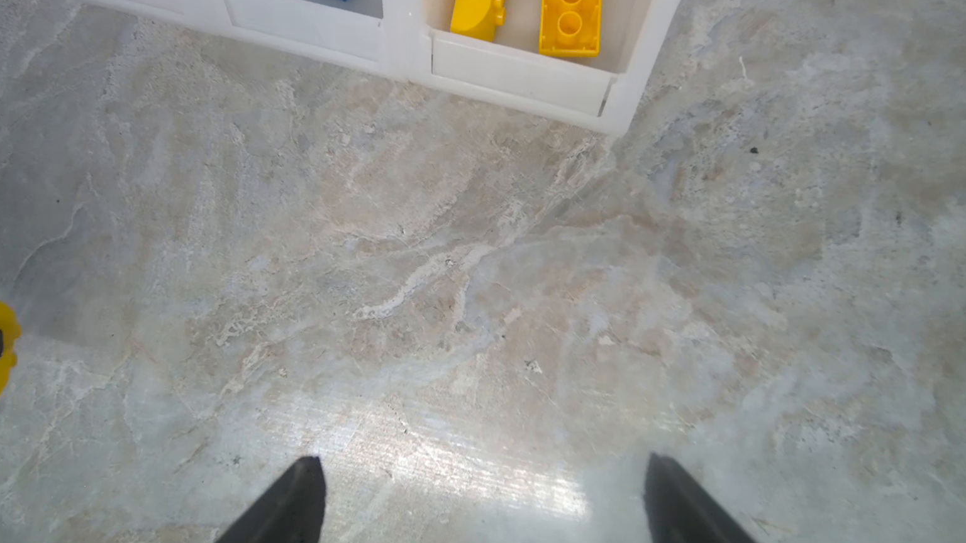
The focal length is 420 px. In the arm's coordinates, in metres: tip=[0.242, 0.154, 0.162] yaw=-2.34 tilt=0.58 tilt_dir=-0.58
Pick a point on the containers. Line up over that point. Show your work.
Containers: at (520, 75)
Going straight down, the gripper lands at: (514, 360)
Error right in the picture ≈ 0.007 m
Error up in the picture ≈ 0.139 m
Picture right, in the arm's axes = (cos(yaw), sin(yaw)) = (cos(-2.34), sin(-2.34)) = (-0.696, -0.718)
Picture up, in the arm's axes = (-sin(yaw), cos(yaw)) = (0.718, -0.696)
Move = error right × picture right + error up × picture up = 0.007 × (-0.696, -0.718) + 0.139 × (0.718, -0.696) = (0.095, -0.102) m
Target = tip + move = (0.242, 0.154) + (0.095, -0.102) = (0.337, 0.052) m
Distance to move = √(0.095² + (-0.102)²) = 0.139 m
Lined up to begin with (within 0.02 m)? 0.139 ≥ 0.02, so no
